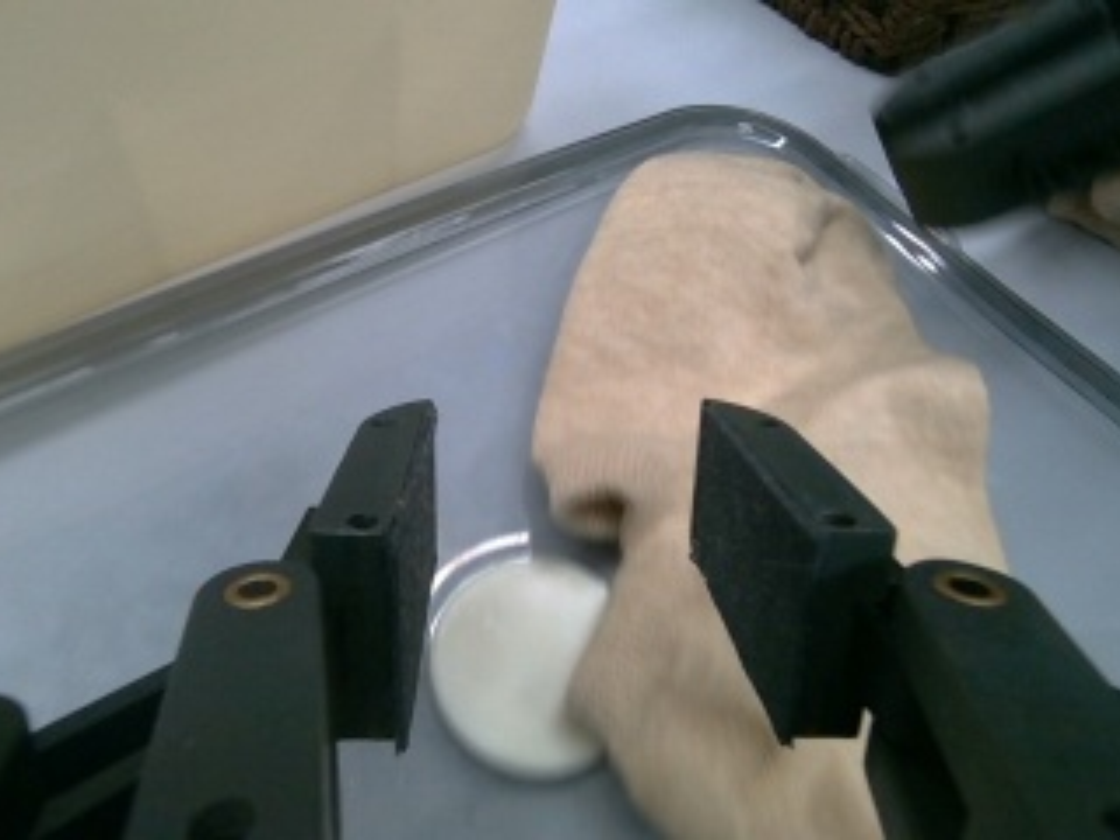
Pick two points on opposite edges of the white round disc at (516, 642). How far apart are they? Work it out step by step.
Physical span ≈ 3.5 cm
Edges: (511, 774), (520, 558)
Span in the image = sqrt((520 - 511)^2 + (774 - 558)^2) = 216 px
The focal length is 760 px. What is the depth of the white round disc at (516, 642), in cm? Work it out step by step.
Distance = focal length * physical span / span in the image = 760 * 3.5 / 216 = 12.3 cm
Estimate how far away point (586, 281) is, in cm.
16.4
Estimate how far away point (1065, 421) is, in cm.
16.9
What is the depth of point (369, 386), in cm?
15.7
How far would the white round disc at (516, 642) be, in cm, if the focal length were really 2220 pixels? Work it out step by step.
Distance = focal length * physical span / span in the image = 2220 * 3.5 / 216 = 36.0 cm
